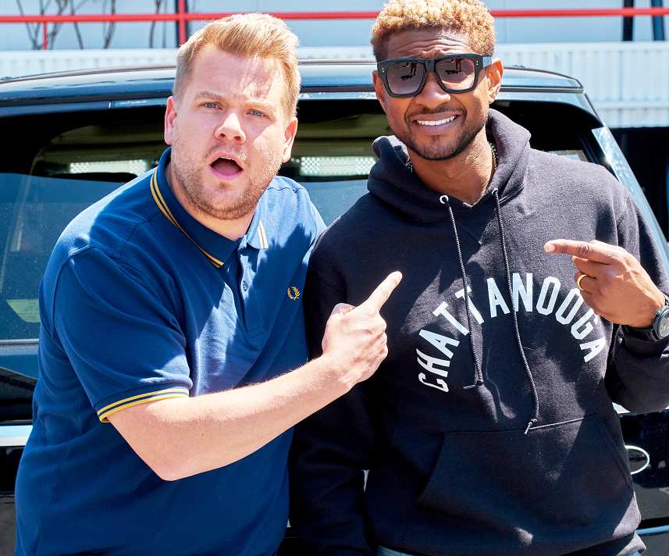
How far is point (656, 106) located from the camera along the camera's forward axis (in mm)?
11953

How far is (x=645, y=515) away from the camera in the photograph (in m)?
2.07

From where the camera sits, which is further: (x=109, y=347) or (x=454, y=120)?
(x=454, y=120)

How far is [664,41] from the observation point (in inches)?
490

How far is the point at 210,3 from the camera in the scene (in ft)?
44.0

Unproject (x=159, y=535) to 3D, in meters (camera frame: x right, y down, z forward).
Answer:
(-0.33, 0.48, 1.66)

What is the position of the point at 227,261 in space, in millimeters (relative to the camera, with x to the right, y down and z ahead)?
(-216, -34, 1786)

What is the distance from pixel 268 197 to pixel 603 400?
889 millimetres

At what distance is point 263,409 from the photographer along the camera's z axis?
1534 millimetres

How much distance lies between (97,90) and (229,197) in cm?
90

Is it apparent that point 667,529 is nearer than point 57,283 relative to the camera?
No

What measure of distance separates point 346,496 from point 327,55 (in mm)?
10072

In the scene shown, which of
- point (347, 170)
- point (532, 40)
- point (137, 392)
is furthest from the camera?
point (532, 40)

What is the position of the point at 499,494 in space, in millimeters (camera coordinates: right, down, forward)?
(334, 439, 1778)

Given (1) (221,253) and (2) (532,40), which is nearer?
(1) (221,253)

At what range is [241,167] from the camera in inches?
70.2

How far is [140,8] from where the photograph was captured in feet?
44.4

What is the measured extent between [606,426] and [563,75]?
1.24 m

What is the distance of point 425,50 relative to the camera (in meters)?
1.87

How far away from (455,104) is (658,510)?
42.3 inches

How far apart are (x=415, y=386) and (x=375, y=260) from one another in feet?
0.92

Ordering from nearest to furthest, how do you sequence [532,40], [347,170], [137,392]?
[137,392] → [347,170] → [532,40]

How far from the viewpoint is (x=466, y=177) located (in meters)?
1.95
